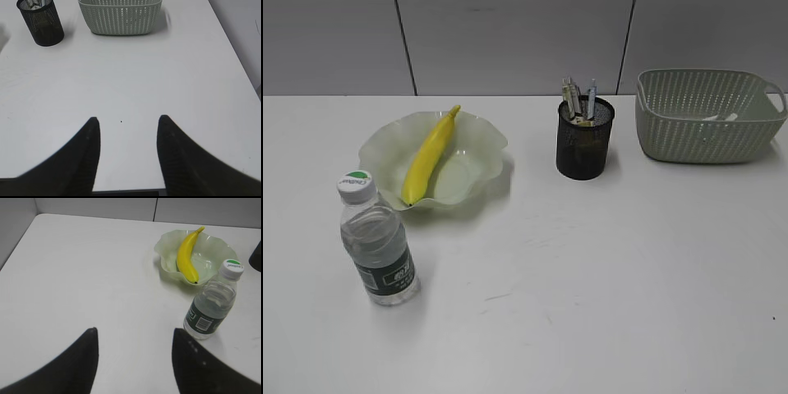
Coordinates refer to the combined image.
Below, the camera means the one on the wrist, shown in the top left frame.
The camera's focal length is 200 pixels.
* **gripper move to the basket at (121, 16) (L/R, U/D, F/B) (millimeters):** left: 12; up: 35; forward: 408
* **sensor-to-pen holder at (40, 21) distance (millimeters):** 465
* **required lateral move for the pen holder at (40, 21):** left
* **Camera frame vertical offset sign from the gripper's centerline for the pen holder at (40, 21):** up
